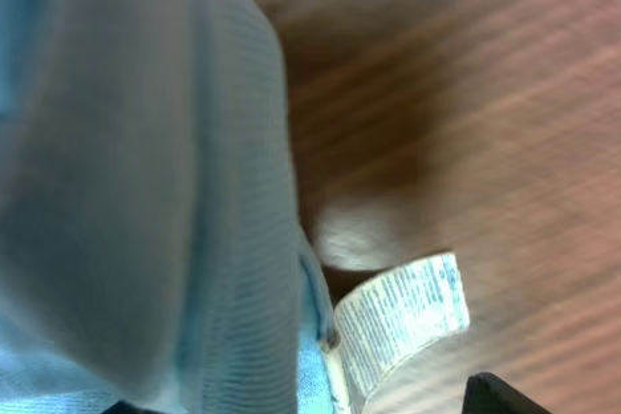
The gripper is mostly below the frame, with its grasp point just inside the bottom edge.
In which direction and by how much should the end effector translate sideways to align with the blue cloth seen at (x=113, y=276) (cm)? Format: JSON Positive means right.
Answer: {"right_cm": -4.0}
